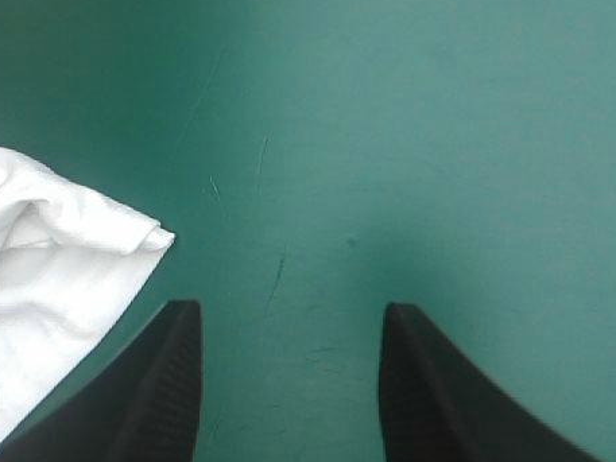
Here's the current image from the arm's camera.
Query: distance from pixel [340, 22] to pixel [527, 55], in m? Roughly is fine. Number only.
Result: 0.09
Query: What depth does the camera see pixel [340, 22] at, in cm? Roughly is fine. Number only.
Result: 34
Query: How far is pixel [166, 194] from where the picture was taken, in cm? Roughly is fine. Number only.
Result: 35
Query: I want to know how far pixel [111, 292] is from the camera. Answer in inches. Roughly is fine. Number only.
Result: 14
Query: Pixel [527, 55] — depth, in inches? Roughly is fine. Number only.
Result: 13
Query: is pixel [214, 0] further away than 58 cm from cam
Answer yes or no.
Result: No.
